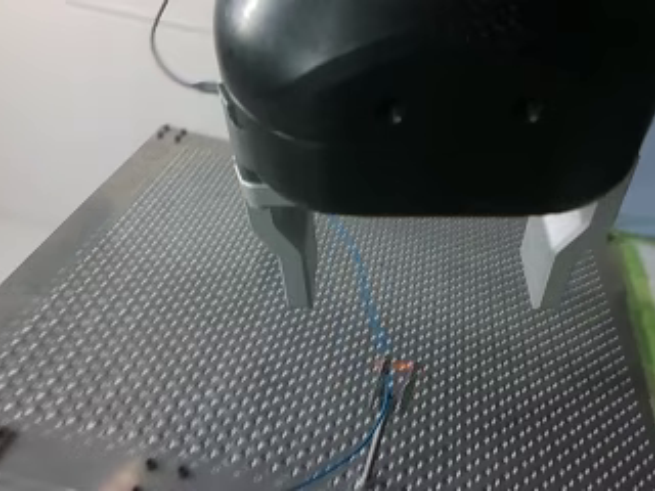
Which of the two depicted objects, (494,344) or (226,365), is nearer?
(226,365)

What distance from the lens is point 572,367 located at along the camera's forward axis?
30.14 inches

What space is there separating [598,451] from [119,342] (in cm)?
54.0

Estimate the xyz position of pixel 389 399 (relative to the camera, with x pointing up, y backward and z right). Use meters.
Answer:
(-0.171, -0.681, 0.069)

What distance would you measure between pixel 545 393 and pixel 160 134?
773 millimetres

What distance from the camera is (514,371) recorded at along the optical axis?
74.7cm

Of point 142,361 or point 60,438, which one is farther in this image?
point 142,361

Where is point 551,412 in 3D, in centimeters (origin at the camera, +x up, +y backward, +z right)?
(-19.3, -69.9, 25.9)

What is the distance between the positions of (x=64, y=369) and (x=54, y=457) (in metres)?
0.108

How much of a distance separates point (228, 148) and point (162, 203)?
0.216m

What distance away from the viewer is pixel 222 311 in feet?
2.512

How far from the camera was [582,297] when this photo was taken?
0.895 meters

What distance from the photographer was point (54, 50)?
162.2cm

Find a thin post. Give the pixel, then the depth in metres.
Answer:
(396, 369), 0.724 metres

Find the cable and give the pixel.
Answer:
[363,279]

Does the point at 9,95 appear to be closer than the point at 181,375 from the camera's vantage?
No

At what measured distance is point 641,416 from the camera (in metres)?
0.711

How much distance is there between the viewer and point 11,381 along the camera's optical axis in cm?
64.0

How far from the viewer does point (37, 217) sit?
195.7 centimetres
